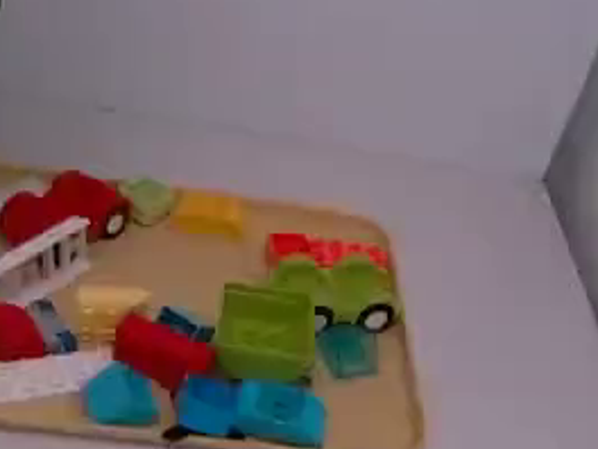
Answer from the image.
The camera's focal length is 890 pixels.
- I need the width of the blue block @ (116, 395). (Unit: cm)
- approx. 4.2 centimetres
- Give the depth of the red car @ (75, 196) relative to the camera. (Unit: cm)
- approx. 67.7 centimetres
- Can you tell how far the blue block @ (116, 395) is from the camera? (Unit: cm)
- approx. 54.4 centimetres
